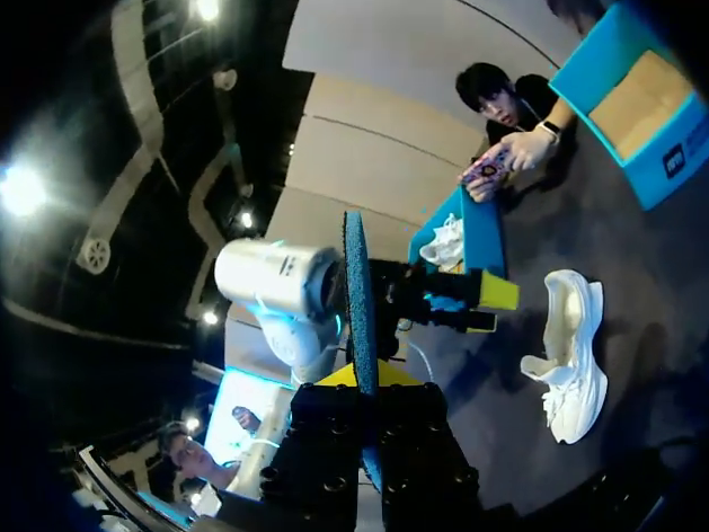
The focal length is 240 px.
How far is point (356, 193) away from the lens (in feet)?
7.918

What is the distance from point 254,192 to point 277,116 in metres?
1.811

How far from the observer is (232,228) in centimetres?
514.4

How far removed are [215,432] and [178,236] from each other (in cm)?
398.2

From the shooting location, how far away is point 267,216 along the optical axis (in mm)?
5187

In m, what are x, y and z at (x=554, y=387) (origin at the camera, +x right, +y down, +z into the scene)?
(0.297, 0.181, 0.225)

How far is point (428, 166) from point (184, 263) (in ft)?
16.043

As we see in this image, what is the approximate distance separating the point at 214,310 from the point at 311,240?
4140 millimetres

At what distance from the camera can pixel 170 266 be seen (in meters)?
3.767

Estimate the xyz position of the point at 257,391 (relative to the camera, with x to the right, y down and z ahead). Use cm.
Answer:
(-79.9, 100.0, 160.9)

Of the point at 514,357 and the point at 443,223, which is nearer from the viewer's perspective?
the point at 514,357

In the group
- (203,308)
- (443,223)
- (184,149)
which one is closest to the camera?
(443,223)

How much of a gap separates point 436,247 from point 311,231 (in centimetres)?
179.0

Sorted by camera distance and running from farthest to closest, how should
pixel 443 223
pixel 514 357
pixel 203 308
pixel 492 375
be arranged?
pixel 203 308 > pixel 443 223 > pixel 492 375 > pixel 514 357

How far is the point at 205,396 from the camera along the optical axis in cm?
442.4

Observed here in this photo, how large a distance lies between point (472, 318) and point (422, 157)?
226.3 centimetres

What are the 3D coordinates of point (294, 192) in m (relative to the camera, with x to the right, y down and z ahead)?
(-0.650, -0.796, 2.425)

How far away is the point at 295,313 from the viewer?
262mm

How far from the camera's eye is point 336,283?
26.4cm

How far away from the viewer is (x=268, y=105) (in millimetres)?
3632

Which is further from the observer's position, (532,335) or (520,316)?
(520,316)

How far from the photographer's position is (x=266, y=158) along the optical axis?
14.559 feet
